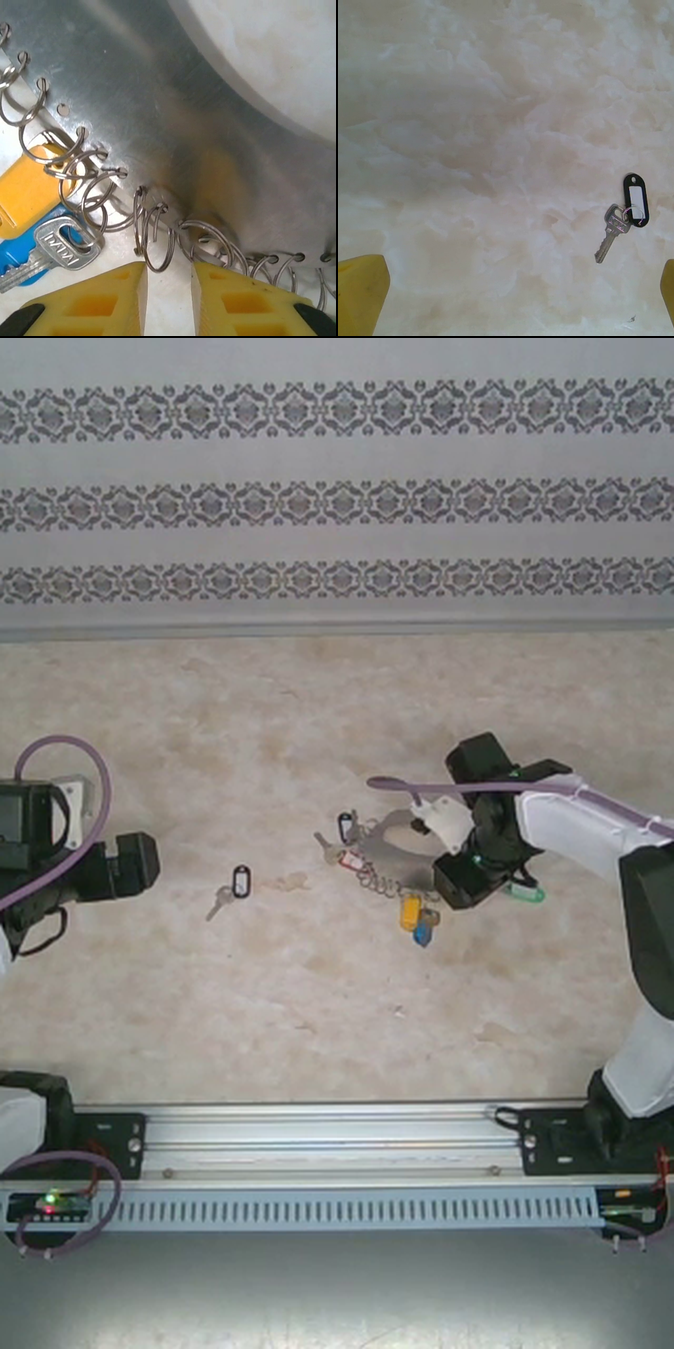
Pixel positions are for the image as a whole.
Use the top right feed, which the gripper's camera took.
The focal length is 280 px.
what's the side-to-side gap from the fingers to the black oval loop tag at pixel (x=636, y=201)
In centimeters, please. right: 10.2cm
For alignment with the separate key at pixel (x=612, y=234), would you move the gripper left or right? right
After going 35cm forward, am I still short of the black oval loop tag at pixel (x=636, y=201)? no
